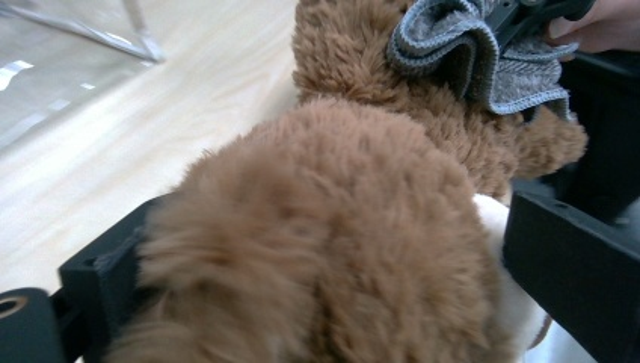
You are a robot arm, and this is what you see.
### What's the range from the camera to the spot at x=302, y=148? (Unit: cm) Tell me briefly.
The estimated depth of the spot at x=302, y=148 from the camera is 7.8 centimetres.

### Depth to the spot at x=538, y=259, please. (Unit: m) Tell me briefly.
From the lens, the spot at x=538, y=259 is about 0.075 metres away.

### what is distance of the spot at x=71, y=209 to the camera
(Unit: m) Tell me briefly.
The depth of the spot at x=71, y=209 is 0.194 metres.

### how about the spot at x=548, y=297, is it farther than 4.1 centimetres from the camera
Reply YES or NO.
YES

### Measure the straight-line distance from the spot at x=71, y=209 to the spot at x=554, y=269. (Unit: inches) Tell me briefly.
From the spot at x=71, y=209 to the spot at x=554, y=269 it is 9.2 inches.

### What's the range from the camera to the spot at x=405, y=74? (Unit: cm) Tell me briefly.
In camera coordinates, the spot at x=405, y=74 has a depth of 14.9 centimetres.

